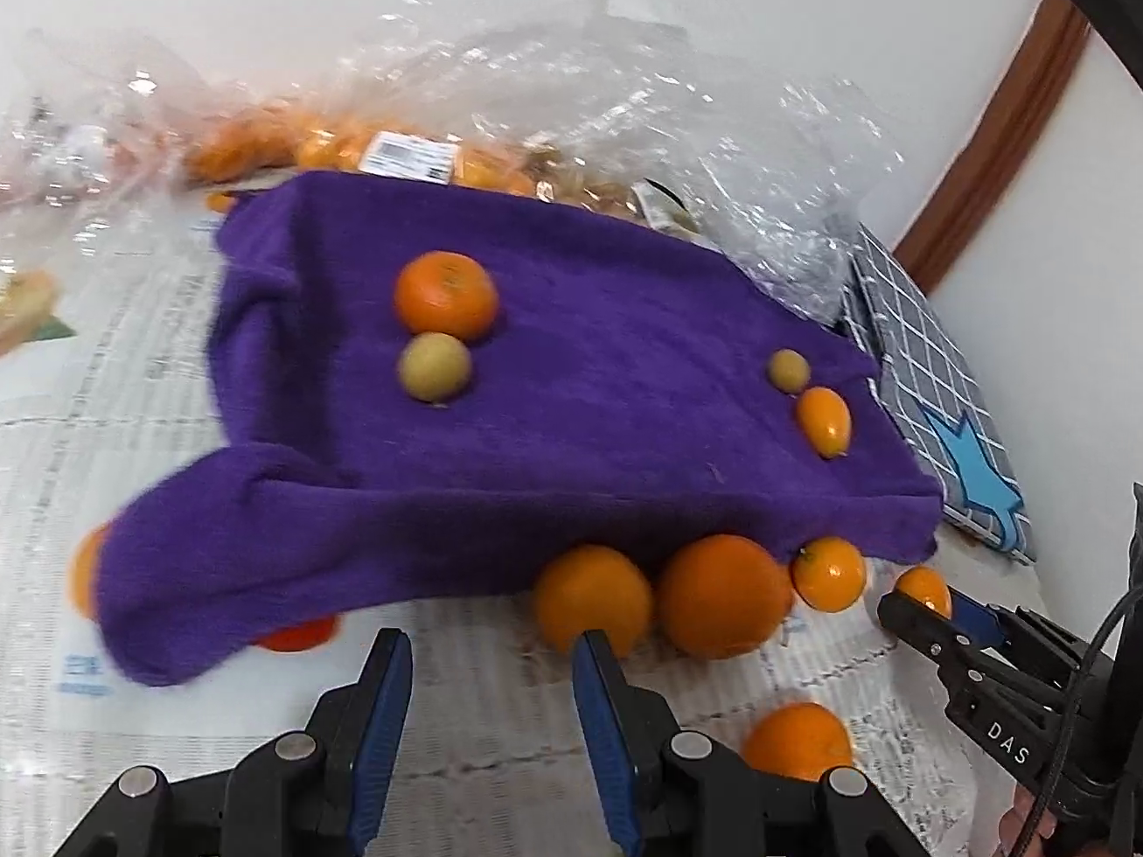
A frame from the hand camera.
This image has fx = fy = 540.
- Which way should I push the kumquat to get it farther from the green-brown fruit @ x=435, y=367: left or right, from the camera's view?
- Right.
- In a mirror-image copy of the picture, is the mandarin @ x=446, y=295 farther right than the kumquat?
- Yes.
